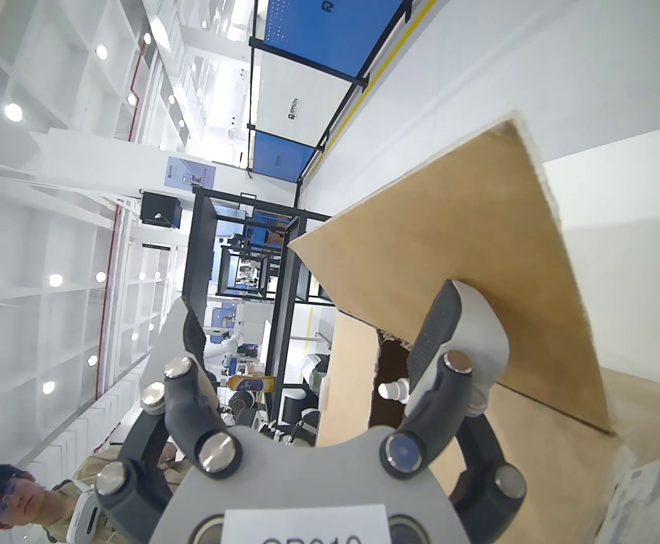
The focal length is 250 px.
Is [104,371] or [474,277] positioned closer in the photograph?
[474,277]

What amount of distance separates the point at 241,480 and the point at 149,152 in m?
3.774

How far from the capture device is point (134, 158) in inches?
111.61

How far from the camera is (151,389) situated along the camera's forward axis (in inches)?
2.99

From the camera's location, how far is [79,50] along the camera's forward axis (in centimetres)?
278.8

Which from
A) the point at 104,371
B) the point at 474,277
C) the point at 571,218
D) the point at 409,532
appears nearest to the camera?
the point at 409,532

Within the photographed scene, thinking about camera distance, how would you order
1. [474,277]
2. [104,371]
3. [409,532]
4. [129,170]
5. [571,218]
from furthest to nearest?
[104,371] > [129,170] > [571,218] > [474,277] > [409,532]

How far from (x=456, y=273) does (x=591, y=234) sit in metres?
0.229

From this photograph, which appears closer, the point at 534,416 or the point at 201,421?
the point at 201,421

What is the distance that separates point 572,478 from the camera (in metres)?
0.092

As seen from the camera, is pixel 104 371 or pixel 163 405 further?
pixel 104 371

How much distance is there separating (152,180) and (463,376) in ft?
12.165

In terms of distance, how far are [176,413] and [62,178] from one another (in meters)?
4.135

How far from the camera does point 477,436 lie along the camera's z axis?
0.073 m

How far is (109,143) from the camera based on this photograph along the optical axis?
2.750 metres

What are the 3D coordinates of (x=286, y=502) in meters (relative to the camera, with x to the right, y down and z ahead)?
(-0.007, 0.047, 0.049)

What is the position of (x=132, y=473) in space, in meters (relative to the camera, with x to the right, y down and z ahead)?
(-0.049, 0.052, 0.060)

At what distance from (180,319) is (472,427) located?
0.110 m

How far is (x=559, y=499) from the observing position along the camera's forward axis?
95 millimetres

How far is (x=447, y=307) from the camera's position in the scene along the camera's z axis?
3.46 inches

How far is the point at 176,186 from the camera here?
2.976 m

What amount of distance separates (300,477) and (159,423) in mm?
49

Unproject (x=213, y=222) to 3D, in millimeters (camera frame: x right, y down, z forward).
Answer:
(-427, -186, 958)
